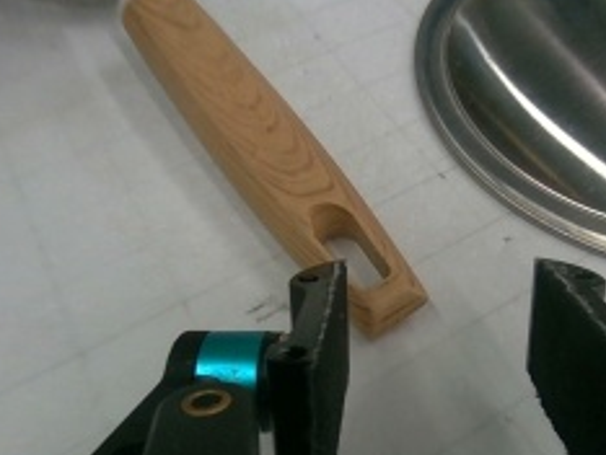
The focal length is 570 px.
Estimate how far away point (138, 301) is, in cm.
13.0
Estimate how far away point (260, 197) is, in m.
0.13
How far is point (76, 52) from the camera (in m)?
0.17
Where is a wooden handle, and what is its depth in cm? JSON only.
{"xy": [270, 156], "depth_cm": 12.9}
